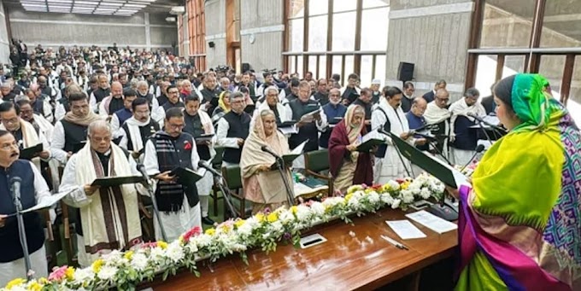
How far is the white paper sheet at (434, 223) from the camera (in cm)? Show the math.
Edge pixels: (405, 215), (457, 228)
Actual span parallel to the image plane ≈ 34.8 cm
Apparent span = √((457 - 405)² + (228 - 215)²) = 54 px
Focal length ≈ 380 px
Depth = focal length · actual span / apparent span = 380 · 34.8 / 54 = 244.9 cm
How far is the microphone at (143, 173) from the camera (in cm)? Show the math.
Edge pixels: (139, 163), (146, 181)
Actual span parallel to the image plane ≈ 13.1 cm
Apparent span = √((146 - 139)² + (181 - 163)²) = 19 px
Depth = focal length · actual span / apparent span = 380 · 13.1 / 19 = 262.0 cm
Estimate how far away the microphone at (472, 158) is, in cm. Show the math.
Edge pixels: (482, 144), (464, 169)
Actual span parallel to the image plane ≈ 37.5 cm
Apparent span = √((482 - 464)² + (169 - 144)²) = 31 px
Depth = focal length · actual span / apparent span = 380 · 37.5 / 31 = 459.7 cm
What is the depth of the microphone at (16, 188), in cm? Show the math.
Edge pixels: (15, 176), (15, 199)
Actual span parallel to the image plane ≈ 13.0 cm
Apparent span = 199 - 176 = 23 px
Depth = focal length · actual span / apparent span = 380 · 13.0 / 23 = 214.8 cm
